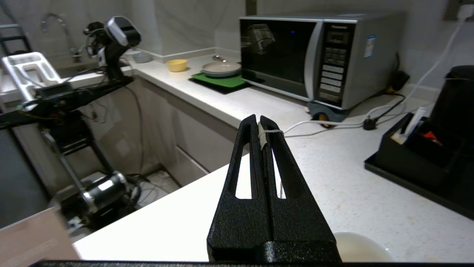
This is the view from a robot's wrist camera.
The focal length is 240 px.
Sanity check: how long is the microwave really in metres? About 0.560 meters
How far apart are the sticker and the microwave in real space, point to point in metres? About 0.144 meters
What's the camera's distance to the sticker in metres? About 0.693 meters
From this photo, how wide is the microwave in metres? About 0.270 meters
